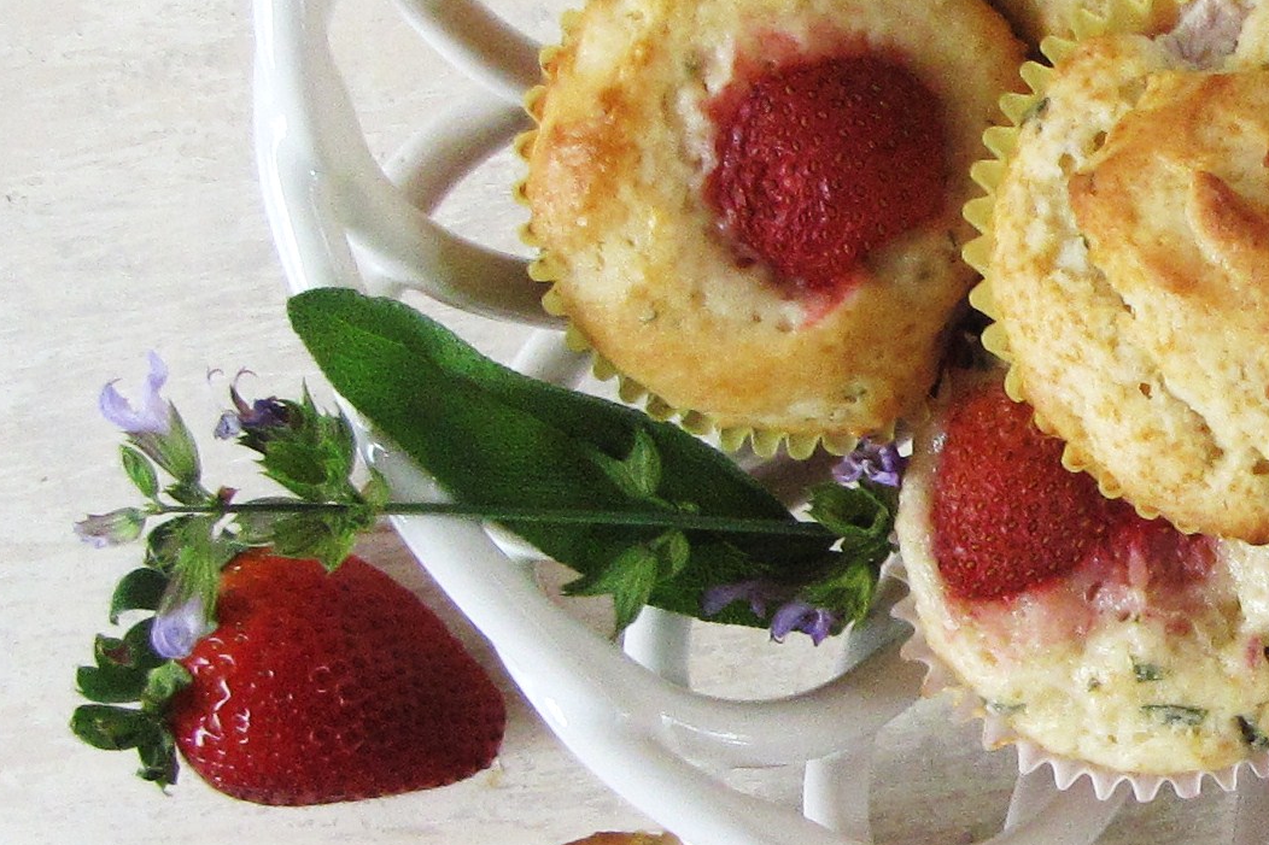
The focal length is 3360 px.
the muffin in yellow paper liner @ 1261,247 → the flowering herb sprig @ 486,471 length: 10 cm
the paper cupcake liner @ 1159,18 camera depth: 42 cm
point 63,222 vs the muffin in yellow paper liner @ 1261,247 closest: the muffin in yellow paper liner @ 1261,247
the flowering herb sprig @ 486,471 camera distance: 43 cm
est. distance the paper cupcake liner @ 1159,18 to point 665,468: 9 cm
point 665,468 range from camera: 45 cm
